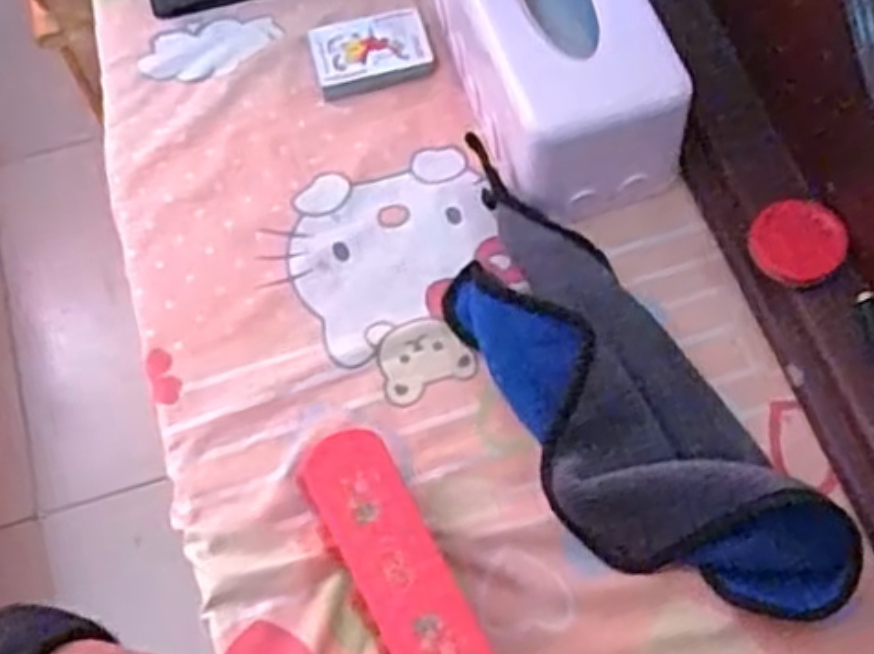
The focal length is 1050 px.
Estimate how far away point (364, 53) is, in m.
0.805
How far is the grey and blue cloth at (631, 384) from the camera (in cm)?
68.4
